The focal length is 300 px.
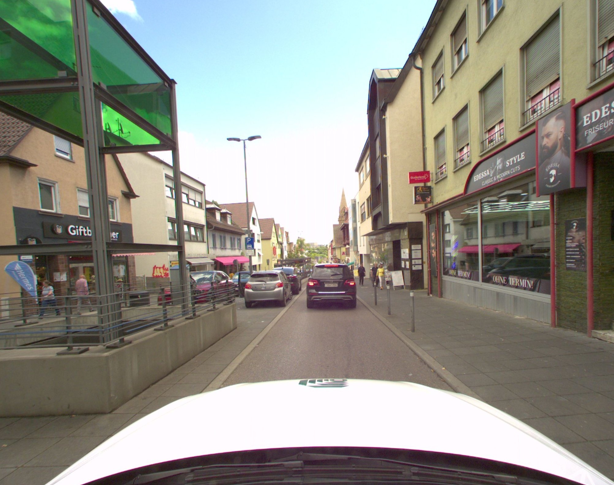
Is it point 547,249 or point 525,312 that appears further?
point 525,312

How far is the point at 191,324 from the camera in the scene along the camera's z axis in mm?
5147

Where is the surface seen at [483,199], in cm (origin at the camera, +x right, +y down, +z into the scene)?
(526, -125, 878)

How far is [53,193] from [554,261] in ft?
62.8

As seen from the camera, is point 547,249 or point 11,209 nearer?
point 547,249

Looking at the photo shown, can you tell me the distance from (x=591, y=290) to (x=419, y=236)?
11031mm

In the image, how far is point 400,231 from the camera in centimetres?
1722

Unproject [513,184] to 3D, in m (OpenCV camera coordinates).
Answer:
(4.98, -1.37, 7.09)

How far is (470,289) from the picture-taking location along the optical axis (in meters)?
9.18

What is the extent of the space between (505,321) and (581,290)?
164 cm

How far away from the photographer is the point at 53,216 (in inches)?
565

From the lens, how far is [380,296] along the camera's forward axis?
1449 centimetres

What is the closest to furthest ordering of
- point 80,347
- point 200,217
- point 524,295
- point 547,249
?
point 80,347 < point 547,249 < point 524,295 < point 200,217

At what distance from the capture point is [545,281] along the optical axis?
606 cm

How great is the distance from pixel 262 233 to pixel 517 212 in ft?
156

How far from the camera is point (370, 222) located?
22.9m

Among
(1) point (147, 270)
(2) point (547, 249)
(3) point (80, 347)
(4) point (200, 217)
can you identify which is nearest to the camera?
(3) point (80, 347)

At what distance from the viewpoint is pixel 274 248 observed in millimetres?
68481

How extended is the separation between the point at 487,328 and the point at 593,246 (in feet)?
7.67

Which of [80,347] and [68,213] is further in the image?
[68,213]

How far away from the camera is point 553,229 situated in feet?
18.8

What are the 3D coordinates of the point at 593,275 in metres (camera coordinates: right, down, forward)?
(5.02, 0.57, 4.97)

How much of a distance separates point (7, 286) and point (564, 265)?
1861 centimetres
